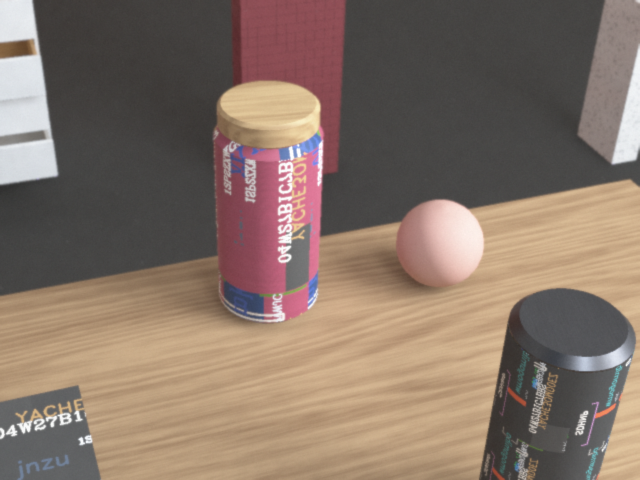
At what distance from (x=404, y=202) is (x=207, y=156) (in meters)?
0.53

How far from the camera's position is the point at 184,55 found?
118.19 inches

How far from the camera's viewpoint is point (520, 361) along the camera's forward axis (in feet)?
1.34

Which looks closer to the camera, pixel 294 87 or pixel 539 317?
pixel 539 317

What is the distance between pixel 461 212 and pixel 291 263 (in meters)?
0.12

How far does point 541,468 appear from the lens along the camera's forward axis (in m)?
0.43

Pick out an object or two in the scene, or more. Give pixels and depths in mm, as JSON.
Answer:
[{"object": "jar", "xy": [268, 199], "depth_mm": 553}]

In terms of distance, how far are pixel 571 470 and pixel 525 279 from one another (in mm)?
244

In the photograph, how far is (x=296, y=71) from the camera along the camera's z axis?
226.1 centimetres

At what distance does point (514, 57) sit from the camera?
3.06 meters

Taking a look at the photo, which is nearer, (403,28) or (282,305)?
(282,305)

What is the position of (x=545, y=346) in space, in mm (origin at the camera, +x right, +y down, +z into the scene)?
(92, 43, 399)

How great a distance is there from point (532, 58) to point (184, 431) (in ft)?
8.91

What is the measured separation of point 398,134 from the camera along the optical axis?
2637 millimetres

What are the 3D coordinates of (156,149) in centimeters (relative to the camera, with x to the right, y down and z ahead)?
(-42.1, -23.3, 253.2)

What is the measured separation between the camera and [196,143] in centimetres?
256.4

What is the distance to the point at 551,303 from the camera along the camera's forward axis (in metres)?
0.42
